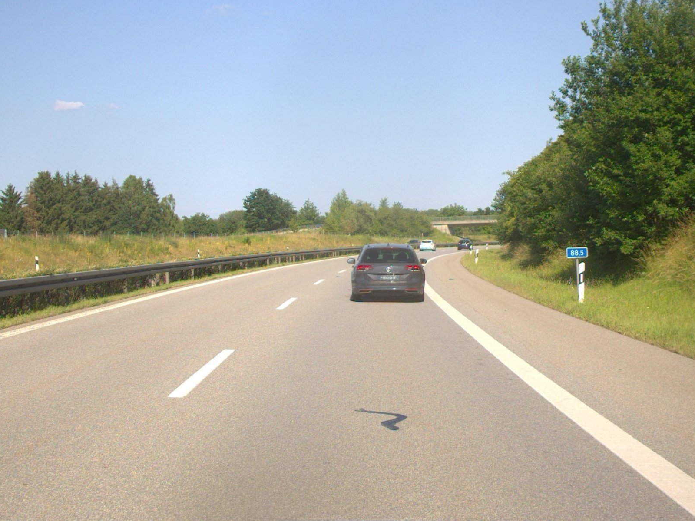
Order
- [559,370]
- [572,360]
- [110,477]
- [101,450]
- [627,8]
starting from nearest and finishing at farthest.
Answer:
[110,477] < [101,450] < [559,370] < [572,360] < [627,8]

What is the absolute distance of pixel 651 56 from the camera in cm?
4586

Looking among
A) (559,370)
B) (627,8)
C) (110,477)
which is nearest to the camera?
(110,477)

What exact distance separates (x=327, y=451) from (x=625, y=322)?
51.9ft

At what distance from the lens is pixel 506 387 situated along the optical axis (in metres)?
15.0

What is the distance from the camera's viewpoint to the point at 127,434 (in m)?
11.3

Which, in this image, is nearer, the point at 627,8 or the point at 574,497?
the point at 574,497

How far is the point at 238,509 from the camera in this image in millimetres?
8355

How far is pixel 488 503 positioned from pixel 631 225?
40.4 meters

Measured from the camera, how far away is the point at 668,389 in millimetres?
14976

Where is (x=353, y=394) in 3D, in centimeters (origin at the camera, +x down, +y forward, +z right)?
(128, 1432, 6)

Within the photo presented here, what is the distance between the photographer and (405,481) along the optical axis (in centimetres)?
933

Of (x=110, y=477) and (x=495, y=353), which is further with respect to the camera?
(x=495, y=353)

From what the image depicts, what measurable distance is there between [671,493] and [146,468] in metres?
3.33

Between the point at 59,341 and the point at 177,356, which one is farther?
the point at 59,341

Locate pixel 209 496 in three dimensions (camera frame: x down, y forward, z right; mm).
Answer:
(1363, 8665, -801)

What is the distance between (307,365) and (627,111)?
30975 mm

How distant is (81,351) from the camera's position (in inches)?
750

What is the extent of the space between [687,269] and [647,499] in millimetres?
32049

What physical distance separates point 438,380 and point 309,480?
6.56 m

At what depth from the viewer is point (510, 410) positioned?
1311 cm

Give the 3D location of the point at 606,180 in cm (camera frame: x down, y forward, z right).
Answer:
(-257, 4828, 841)

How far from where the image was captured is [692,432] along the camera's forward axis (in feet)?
38.2
